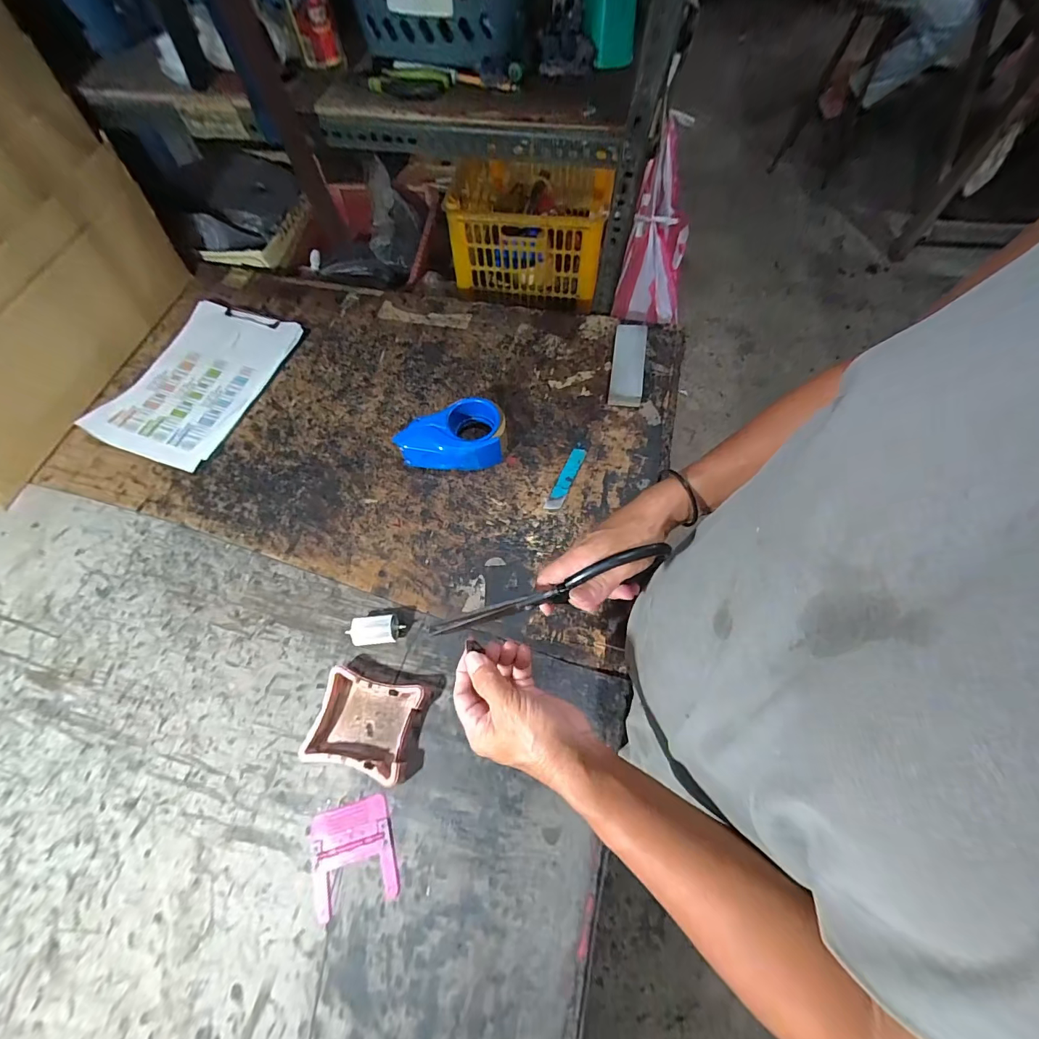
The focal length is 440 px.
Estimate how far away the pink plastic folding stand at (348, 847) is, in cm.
47.8
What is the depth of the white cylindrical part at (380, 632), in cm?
56.6
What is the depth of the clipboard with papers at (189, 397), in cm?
77.4
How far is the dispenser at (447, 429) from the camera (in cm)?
66.9
